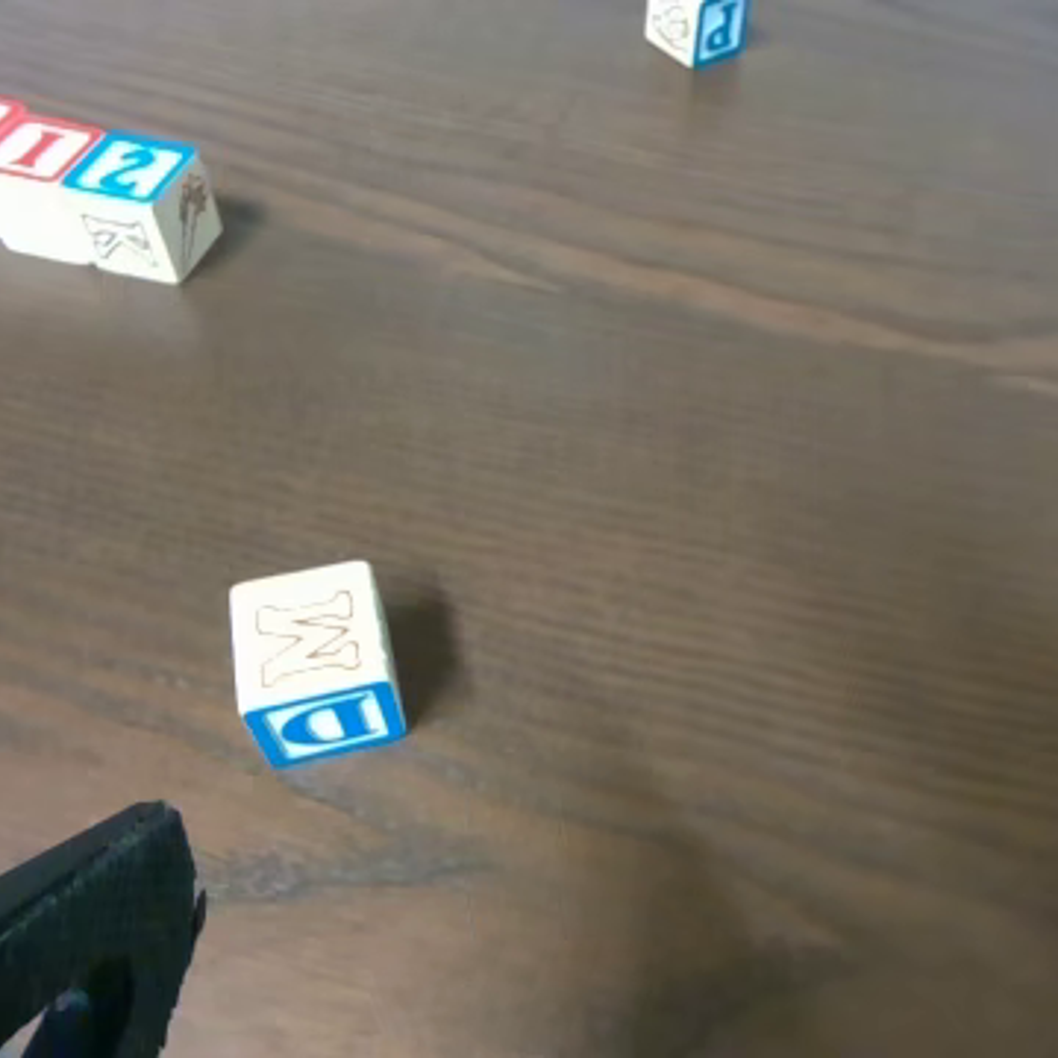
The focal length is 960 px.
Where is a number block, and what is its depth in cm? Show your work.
Location: (139, 201)
Edges: (129, 275), (155, 139)
Size in pixels = √((155 − 129)² + (275 − 139)²) = 138 px
Actual size ≈ 4.1 cm
Distance from the camera = focal length × actual size ÷ size in pixels = 960 × 4.1 ÷ 138 = 28.5 cm
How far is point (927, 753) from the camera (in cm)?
22.2
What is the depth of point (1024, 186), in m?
0.36
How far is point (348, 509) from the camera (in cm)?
25.0
